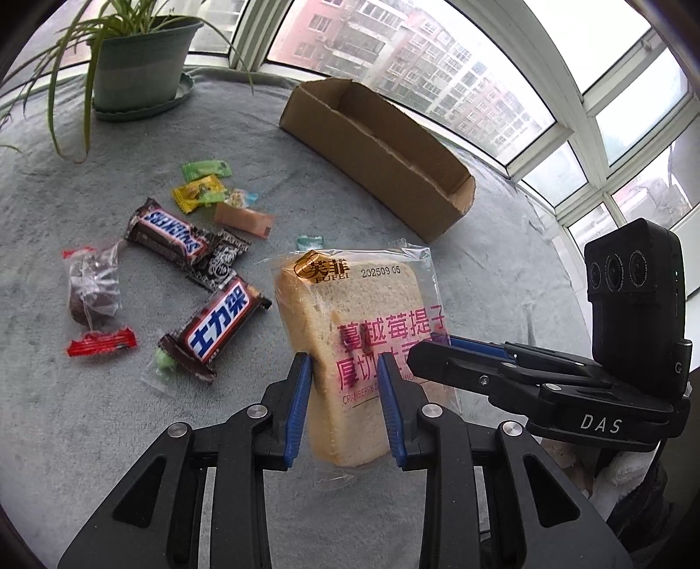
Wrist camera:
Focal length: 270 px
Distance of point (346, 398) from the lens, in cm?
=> 11.2
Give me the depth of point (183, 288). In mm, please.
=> 166
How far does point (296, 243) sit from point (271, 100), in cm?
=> 27.1
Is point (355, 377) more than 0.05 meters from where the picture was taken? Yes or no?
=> yes
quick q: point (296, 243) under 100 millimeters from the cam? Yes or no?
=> no
